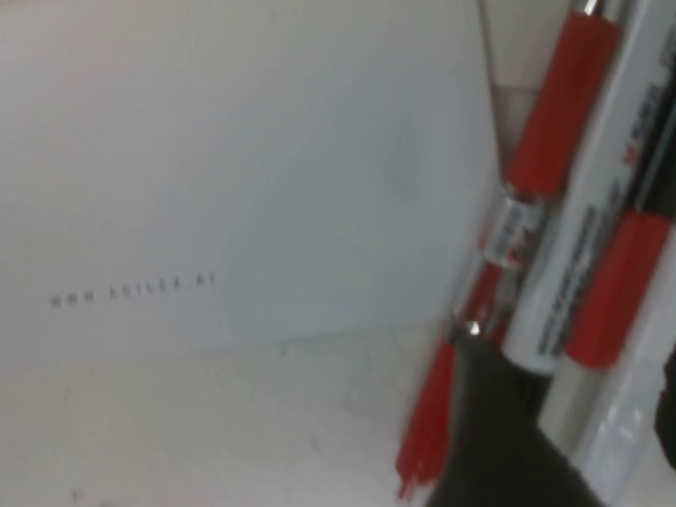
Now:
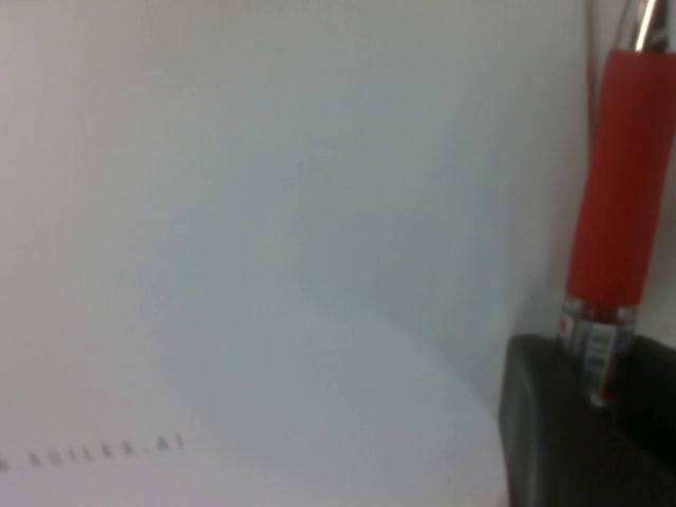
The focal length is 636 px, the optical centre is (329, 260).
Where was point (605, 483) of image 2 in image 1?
on the gripper
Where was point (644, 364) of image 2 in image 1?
on the gripper
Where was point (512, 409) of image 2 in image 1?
on the gripper
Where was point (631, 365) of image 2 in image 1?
on the gripper
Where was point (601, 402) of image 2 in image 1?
on the gripper
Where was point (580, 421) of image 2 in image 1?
on the gripper
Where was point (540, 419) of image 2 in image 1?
on the gripper
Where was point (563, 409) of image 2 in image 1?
on the gripper
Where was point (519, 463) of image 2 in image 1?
on the gripper
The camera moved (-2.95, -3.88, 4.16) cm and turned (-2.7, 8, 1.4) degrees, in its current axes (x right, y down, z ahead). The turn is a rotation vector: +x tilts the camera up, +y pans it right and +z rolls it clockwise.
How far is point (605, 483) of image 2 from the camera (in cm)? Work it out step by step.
In image 1: it moves with the camera, so can't triangulate
Estimated depth ≈ 6.6 cm
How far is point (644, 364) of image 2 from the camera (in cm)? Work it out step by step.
In image 1: it moves with the camera, so can't triangulate
Estimated depth ≈ 10.4 cm
